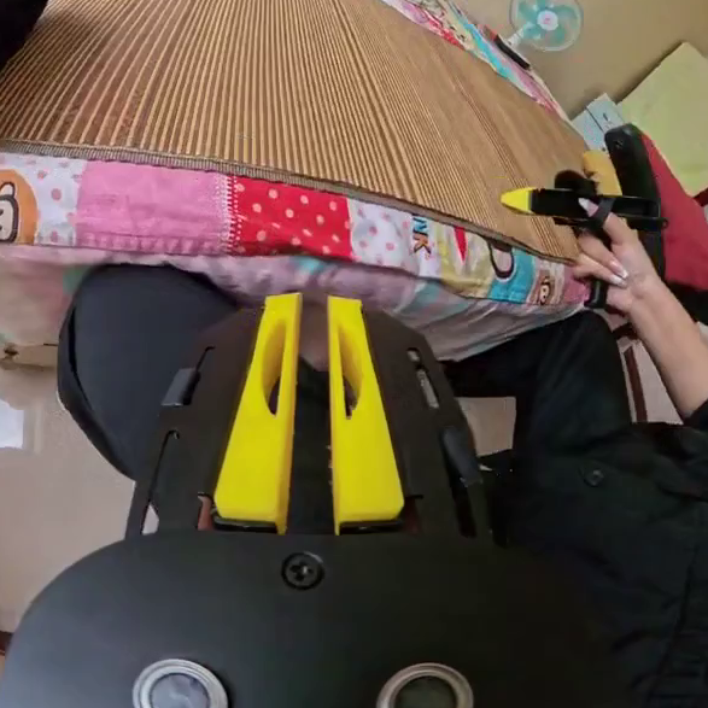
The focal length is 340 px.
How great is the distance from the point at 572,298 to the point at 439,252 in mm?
420

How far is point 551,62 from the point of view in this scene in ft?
4.989

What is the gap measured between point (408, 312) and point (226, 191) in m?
0.276

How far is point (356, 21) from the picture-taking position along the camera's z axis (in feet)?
1.710

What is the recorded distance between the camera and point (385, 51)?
525 millimetres

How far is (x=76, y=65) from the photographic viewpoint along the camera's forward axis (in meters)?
0.196

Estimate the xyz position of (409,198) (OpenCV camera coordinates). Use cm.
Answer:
(6.9, -18.2, 37.5)

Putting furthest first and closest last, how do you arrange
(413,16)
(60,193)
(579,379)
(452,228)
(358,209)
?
(413,16) → (579,379) → (452,228) → (358,209) → (60,193)

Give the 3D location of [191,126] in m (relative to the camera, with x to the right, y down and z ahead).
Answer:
(-0.154, -0.216, 0.254)

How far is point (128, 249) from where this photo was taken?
0.738 feet

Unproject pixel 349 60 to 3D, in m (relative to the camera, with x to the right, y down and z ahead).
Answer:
(0.004, -0.482, 0.433)

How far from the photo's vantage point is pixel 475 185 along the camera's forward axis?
1.603ft

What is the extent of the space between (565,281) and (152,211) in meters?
0.682

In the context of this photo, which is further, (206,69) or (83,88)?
(206,69)

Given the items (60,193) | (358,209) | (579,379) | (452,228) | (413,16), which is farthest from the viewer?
(413,16)

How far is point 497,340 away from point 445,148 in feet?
1.359

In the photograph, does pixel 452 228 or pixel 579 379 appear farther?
pixel 579 379

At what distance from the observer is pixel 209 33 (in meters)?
0.304

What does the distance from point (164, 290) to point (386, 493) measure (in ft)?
0.816

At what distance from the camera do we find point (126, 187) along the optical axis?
0.211 m

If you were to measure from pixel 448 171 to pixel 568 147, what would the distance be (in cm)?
104.8

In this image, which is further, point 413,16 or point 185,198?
point 413,16

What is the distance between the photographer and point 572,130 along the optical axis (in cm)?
122.5
